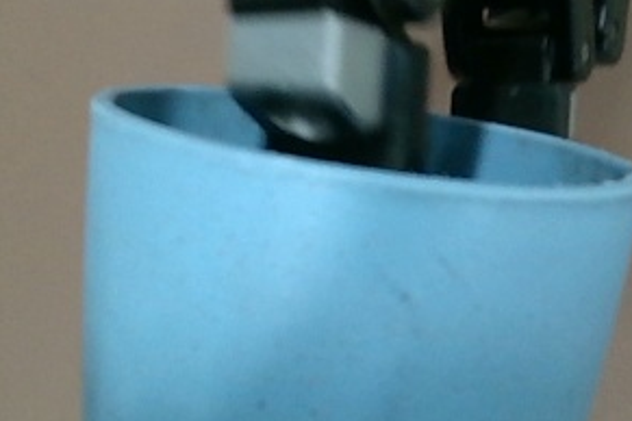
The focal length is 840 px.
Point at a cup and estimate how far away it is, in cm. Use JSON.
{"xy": [342, 359], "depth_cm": 8.5}
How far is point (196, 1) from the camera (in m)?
0.523
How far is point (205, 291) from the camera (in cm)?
8.6
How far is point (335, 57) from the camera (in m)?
0.114
